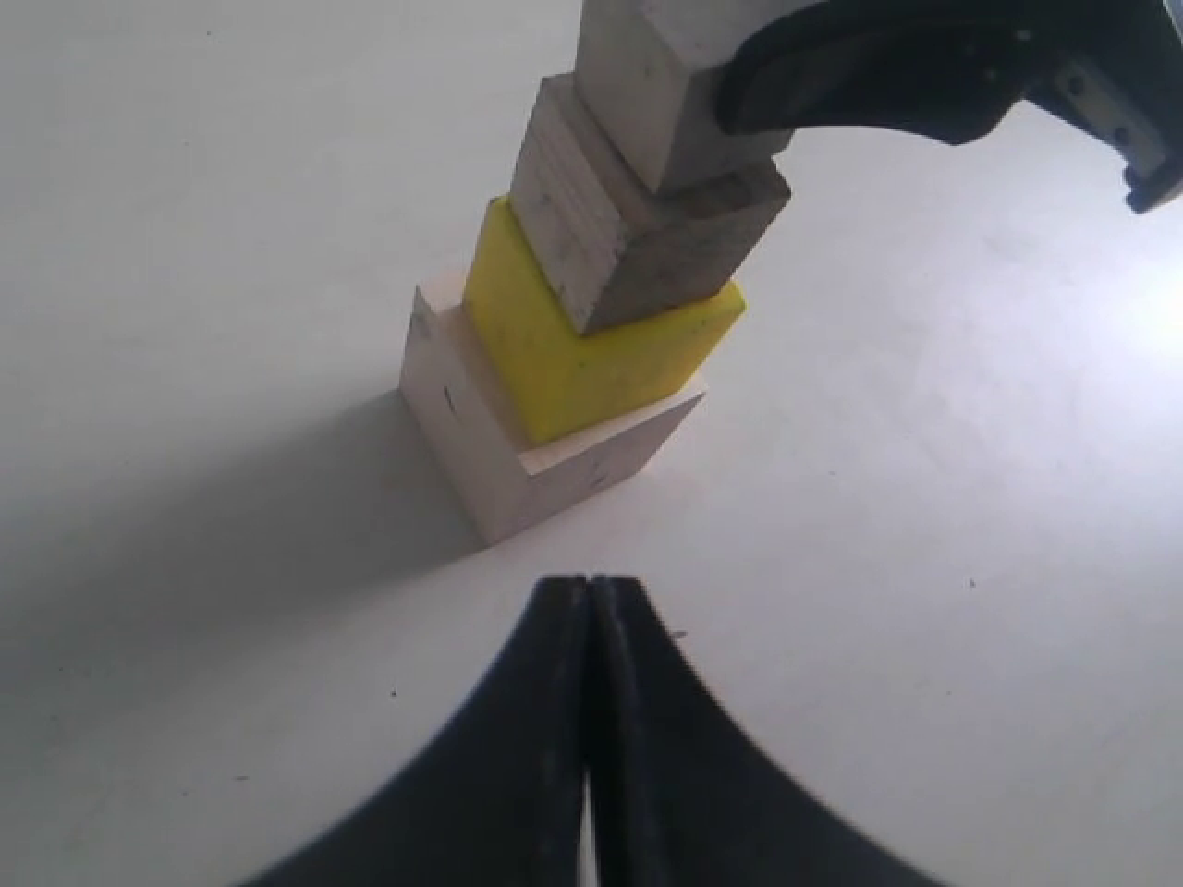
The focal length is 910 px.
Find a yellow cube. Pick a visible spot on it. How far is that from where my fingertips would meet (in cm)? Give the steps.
Where the fingertips would meet: pixel (600, 644), depth ≈ 12.0 cm
Yellow cube: pixel (568, 379), depth ≈ 26.3 cm
Ahead = object depth − fingertip depth = 26.3 − 12.0 = 14.3 cm
Right of the fingertips ≈ -0.7 cm
Down from the fingertips ≈ -3.8 cm
Total distance = √(ahead² + right² + down²) = √(14.3² + (-0.7)² + (-3.8)²) = 14.8 cm
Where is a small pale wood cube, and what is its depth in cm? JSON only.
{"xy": [625, 254], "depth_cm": 22.1}
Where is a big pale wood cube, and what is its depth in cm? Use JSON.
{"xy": [651, 63], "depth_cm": 19.7}
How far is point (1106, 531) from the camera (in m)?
0.45
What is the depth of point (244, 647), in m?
0.33
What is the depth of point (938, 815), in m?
0.36
